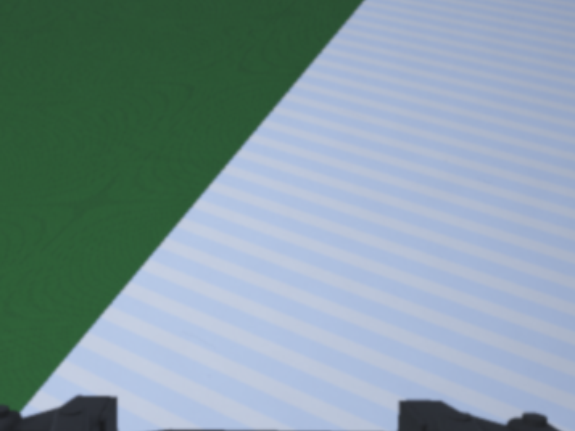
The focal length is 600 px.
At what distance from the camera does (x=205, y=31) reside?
8.502 feet

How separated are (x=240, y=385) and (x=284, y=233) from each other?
148 mm

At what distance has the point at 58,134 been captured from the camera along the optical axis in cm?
200.9

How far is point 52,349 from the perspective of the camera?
1374 millimetres

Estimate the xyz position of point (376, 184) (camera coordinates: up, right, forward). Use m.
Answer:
(0.026, 0.076, 0.552)

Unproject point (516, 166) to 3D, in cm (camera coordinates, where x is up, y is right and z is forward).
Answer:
(4.2, 20.3, 58.3)

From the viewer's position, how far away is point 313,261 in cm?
47.7

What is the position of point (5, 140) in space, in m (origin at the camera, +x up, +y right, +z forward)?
(0.257, -0.953, 1.964)

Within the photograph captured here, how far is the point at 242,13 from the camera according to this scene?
2724 mm

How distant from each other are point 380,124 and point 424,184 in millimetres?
93

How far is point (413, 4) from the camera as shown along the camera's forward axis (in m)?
0.819

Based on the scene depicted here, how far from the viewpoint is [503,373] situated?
0.414 m

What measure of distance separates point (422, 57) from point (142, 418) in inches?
20.74

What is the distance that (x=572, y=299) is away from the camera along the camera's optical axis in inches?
18.46

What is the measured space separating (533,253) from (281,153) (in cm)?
22.9

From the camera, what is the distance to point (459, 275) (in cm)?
47.8
